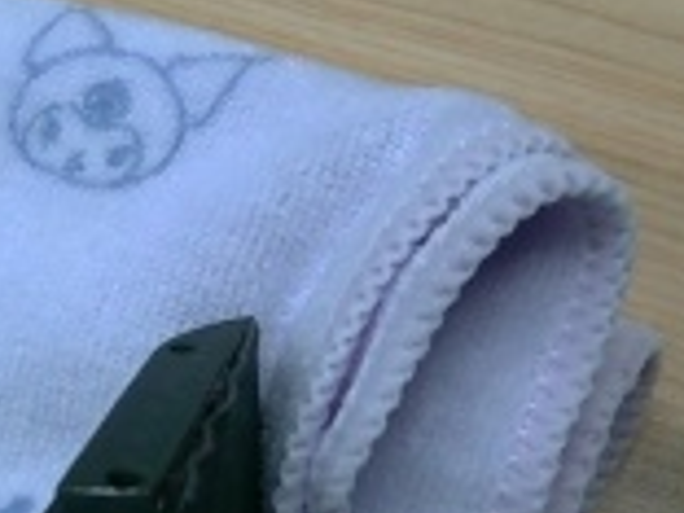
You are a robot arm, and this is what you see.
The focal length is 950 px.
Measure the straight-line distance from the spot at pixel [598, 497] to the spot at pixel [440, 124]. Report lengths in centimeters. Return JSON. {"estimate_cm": 5}
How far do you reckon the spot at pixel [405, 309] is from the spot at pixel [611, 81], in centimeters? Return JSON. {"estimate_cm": 9}
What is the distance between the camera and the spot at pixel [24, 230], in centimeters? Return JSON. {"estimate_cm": 11}
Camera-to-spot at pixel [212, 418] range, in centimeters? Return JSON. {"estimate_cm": 7}
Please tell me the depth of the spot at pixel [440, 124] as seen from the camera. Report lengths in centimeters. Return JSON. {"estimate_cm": 8}
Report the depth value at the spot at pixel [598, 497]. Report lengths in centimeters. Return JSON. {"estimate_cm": 11}
